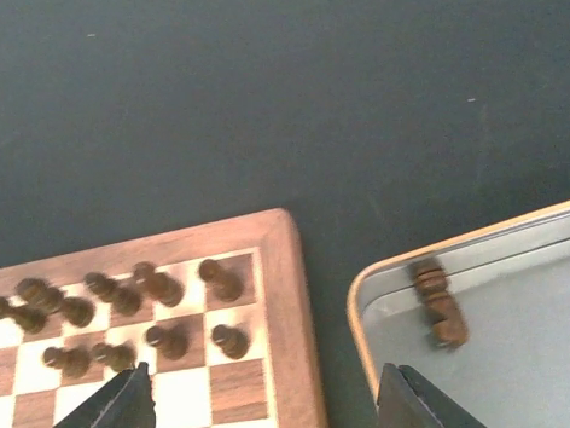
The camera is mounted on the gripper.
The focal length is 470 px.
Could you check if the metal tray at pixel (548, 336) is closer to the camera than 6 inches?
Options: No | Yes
No
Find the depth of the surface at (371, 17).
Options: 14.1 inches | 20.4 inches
14.1 inches
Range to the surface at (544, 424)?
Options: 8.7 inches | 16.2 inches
8.7 inches
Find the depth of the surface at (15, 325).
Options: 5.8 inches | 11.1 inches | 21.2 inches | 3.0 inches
11.1 inches
